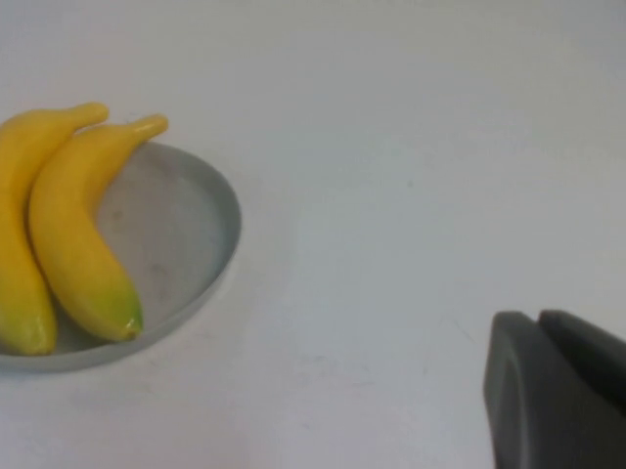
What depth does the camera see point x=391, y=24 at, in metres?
That's 0.595 m.
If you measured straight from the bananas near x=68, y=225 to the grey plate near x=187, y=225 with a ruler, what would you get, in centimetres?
Around 8.5 cm, point to point.
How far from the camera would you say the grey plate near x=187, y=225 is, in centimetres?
Around 37.8 cm.
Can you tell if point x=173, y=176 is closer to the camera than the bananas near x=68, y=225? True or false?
False.
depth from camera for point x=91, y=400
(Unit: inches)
I'd say 11.5 in.
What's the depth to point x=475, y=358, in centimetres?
Around 31.9 cm.
